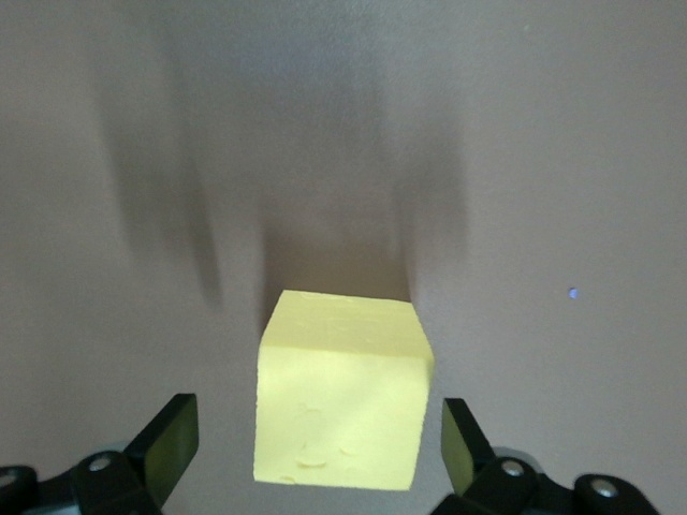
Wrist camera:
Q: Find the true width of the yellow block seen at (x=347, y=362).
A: It measures about 6.1 cm.
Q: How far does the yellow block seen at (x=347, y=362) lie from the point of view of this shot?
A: Approximately 14.7 cm.
